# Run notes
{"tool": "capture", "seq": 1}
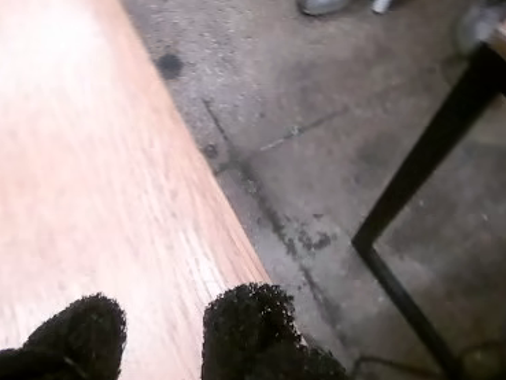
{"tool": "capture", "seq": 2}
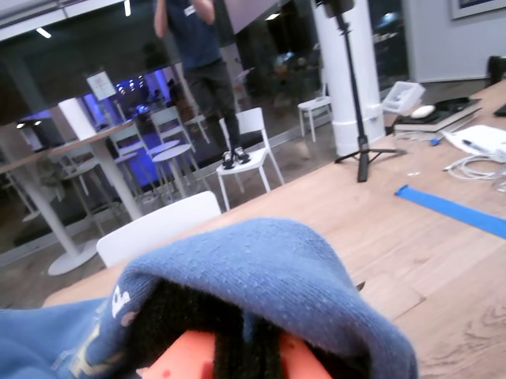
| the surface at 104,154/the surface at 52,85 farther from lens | surface at 52,85 |
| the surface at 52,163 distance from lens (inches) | 137.7 |
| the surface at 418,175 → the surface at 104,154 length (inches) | 83.4 |
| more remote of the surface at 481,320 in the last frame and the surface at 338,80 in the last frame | surface at 338,80 in the last frame |
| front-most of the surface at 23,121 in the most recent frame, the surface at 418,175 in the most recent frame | surface at 418,175 in the most recent frame |
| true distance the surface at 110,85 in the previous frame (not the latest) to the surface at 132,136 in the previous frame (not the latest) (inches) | 1.5 |
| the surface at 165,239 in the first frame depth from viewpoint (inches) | 8.6 |
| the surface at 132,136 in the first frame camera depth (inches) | 9.5 |
